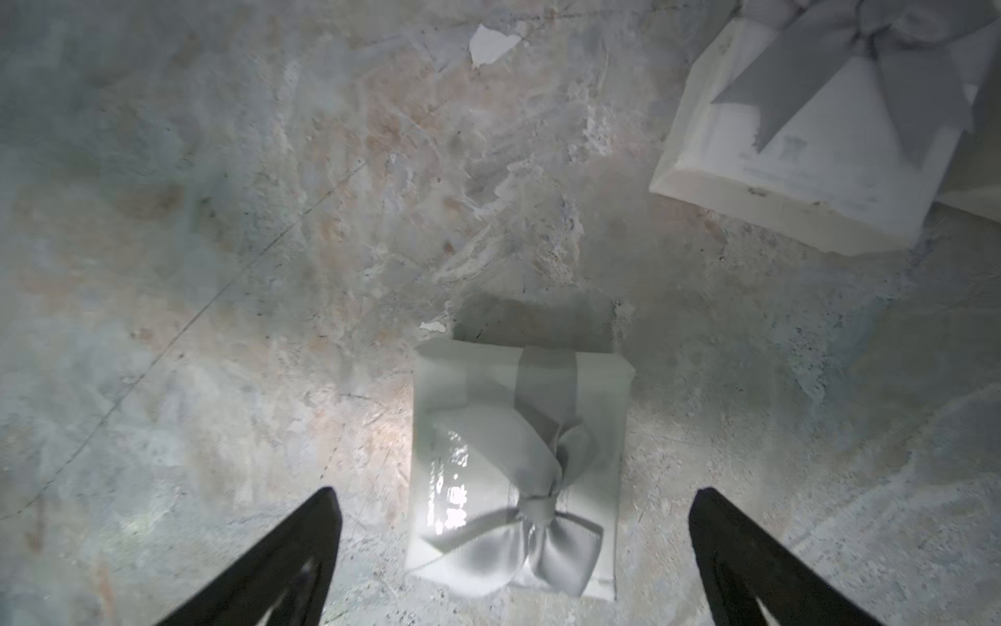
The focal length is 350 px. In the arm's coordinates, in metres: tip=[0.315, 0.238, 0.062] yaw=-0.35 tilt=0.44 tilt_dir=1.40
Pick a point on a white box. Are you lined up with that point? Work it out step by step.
White box: at (832, 188)
Where the gripper would land: (513, 493)
Gap right in the picture ≈ 0.094 m
Gap up in the picture ≈ 0.086 m
Picture right, in the arm's axes = (cos(yaw), sin(yaw)) = (cos(-0.35), sin(-0.35)) = (0.939, -0.343)
Picture up, in the arm's axes = (-sin(yaw), cos(yaw)) = (0.343, 0.939)
Move = gap right * picture right + gap up * picture up = 0.094 * (0.939, -0.343) + 0.086 * (0.343, 0.939) = (0.118, 0.049) m
New position = tip + move = (0.315, 0.238) + (0.118, 0.049) = (0.433, 0.287) m
Distance to move = sqrt(0.118^2 + 0.049^2) = 0.128 m
Lined up (within 0.02 m)? 0.128 >= 0.02, so no
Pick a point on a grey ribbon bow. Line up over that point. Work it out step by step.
Grey ribbon bow: at (902, 33)
Where the gripper would land: (513, 493)
Gap right in the picture ≈ 0.110 m
Gap up in the picture ≈ 0.125 m
Picture right, in the arm's axes = (cos(yaw), sin(yaw)) = (cos(-0.35), sin(-0.35)) = (0.939, -0.343)
Picture up, in the arm's axes = (-sin(yaw), cos(yaw)) = (0.343, 0.939)
Move = gap right * picture right + gap up * picture up = 0.110 * (0.939, -0.343) + 0.125 * (0.343, 0.939) = (0.146, 0.080) m
New position = tip + move = (0.315, 0.238) + (0.146, 0.080) = (0.461, 0.318) m
Distance to move = sqrt(0.146^2 + 0.080^2) = 0.166 m
Lined up before the move (within 0.02 m)? 0.166 >= 0.02, so no
